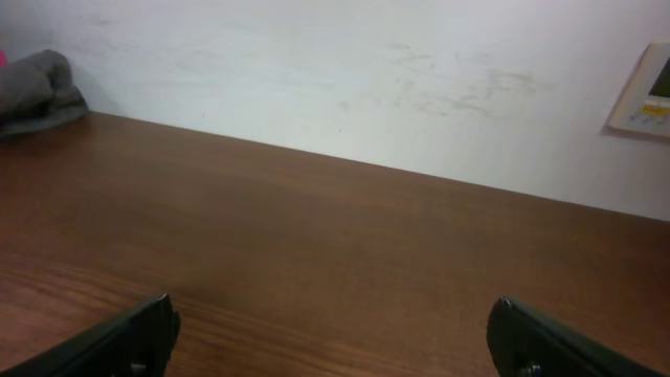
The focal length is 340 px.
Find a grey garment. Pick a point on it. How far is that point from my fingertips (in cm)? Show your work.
Where the fingertips would meet: pixel (331, 312), depth ≈ 9.5 cm
Grey garment: pixel (43, 103), depth ≈ 56.4 cm
Ahead = object depth - fingertip depth = 56.4 - 9.5 = 46.9 cm
Right of the fingertips ≈ -48.4 cm
Down from the fingertips ≈ -17.6 cm
Total distance = √(ahead² + right² + down²) = √(46.9² + (-48.4)² + (-17.6)²) = 69.7 cm
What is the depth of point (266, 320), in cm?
29.7
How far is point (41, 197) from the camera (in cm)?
41.4
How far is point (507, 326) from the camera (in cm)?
8.5
